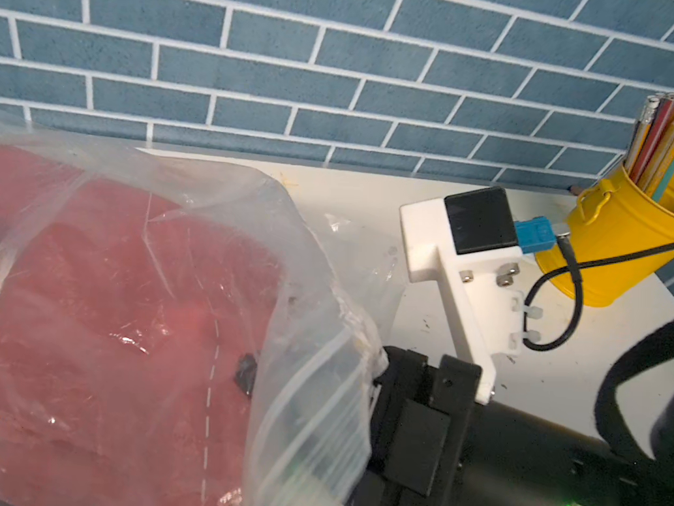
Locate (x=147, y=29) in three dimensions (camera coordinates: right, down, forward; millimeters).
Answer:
(-171, -189, 368)

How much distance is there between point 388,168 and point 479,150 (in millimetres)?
115

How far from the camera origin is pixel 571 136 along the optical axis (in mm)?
631

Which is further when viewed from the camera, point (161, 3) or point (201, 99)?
point (201, 99)

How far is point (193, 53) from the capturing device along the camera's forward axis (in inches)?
15.64

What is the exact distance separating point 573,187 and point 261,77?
477mm

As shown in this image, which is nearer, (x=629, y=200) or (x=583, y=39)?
(x=629, y=200)

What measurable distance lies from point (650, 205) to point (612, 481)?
0.348 meters

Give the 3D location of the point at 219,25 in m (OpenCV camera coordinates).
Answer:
(-0.109, -0.194, 0.386)

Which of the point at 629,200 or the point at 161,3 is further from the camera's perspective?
the point at 629,200

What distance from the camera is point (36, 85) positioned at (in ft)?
1.209

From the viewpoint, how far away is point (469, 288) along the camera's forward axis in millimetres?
219

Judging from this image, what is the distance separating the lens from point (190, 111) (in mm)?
440

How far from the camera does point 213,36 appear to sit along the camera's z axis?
393mm

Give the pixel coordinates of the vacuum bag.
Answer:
[305,323]

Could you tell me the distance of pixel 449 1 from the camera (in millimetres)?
442

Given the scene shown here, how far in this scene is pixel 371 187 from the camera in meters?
0.514

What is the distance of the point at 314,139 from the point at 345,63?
0.291 feet
